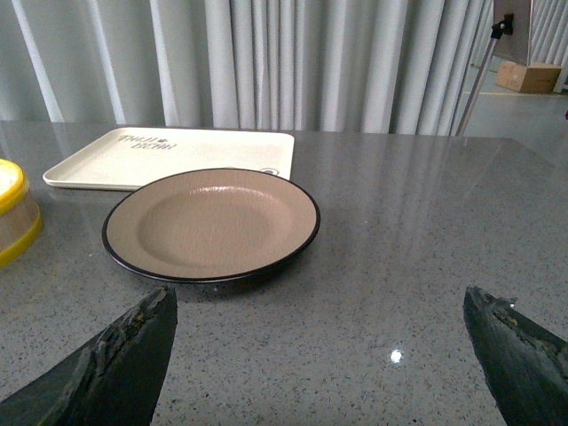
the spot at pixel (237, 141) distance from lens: 69.9 centimetres
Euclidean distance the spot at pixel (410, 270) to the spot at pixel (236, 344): 19.8 centimetres
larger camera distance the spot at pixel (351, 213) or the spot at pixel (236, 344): the spot at pixel (351, 213)
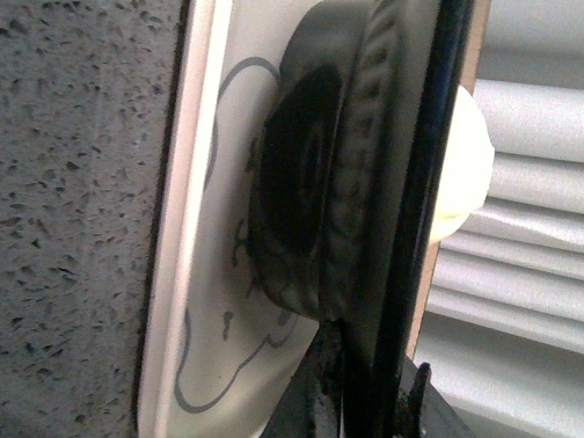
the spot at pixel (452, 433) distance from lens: 6.6 centimetres
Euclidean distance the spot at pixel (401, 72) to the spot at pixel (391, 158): 1.3 centimetres
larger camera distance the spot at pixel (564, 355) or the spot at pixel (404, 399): the spot at pixel (564, 355)
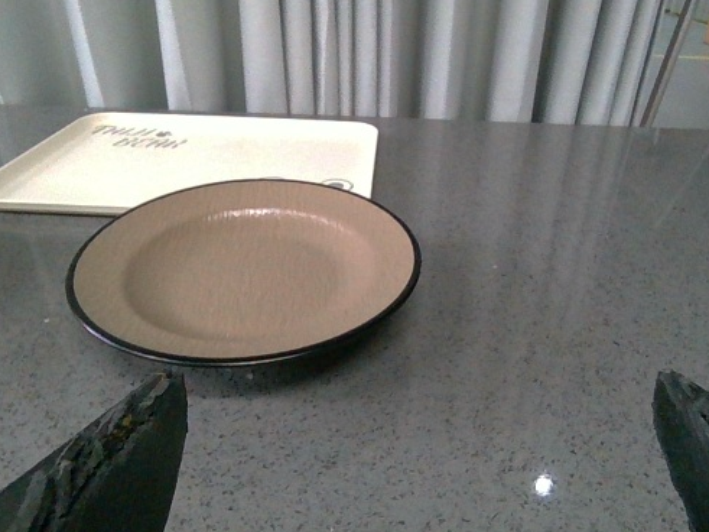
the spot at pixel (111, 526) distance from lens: 7.8 centimetres
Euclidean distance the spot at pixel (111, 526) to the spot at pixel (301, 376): 26.4 centimetres
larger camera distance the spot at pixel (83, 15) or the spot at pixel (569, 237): the spot at pixel (83, 15)
